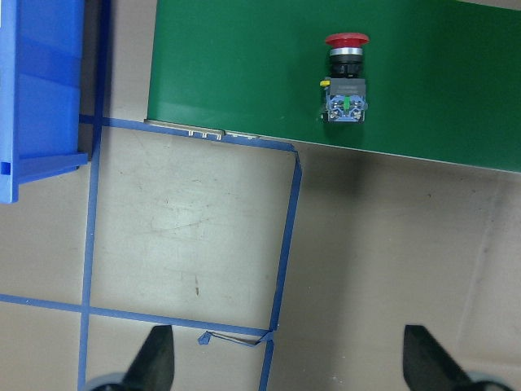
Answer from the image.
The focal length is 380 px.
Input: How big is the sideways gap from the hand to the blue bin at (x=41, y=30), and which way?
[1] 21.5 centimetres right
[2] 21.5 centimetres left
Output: [2]
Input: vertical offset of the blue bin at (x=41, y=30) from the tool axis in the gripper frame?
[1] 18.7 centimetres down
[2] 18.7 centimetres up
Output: [2]
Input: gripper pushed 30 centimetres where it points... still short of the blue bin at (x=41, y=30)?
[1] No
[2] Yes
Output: [1]
